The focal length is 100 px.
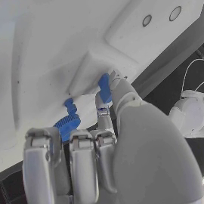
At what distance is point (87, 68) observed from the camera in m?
0.11

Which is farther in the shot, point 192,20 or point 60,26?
point 192,20

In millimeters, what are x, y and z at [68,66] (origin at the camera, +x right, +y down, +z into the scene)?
(-34, -28, 101)

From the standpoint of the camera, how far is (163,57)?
23.5cm

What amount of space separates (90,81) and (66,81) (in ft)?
0.10

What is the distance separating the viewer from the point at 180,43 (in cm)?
21.1

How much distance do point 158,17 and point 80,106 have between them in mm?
166

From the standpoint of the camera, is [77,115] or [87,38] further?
[77,115]

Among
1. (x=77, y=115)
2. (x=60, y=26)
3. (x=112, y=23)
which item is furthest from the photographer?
(x=77, y=115)

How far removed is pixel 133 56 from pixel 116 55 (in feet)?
0.12

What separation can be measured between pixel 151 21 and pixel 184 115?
179mm

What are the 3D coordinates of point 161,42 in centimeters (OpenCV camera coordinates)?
(10.0, -8.9, 15.2)

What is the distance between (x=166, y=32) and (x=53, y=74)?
0.16 meters

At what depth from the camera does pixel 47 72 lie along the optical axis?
8.8cm

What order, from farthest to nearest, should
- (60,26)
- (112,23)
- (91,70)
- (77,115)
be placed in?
1. (77,115)
2. (91,70)
3. (112,23)
4. (60,26)

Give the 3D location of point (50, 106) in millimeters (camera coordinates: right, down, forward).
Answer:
(-68, 3, 128)

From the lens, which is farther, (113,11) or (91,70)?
(91,70)

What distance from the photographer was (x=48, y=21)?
0.06 meters

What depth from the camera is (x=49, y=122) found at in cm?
15.7

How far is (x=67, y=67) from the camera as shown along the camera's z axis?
10.1 cm

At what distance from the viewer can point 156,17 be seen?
0.306 feet

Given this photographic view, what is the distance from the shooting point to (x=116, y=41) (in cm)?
10.1
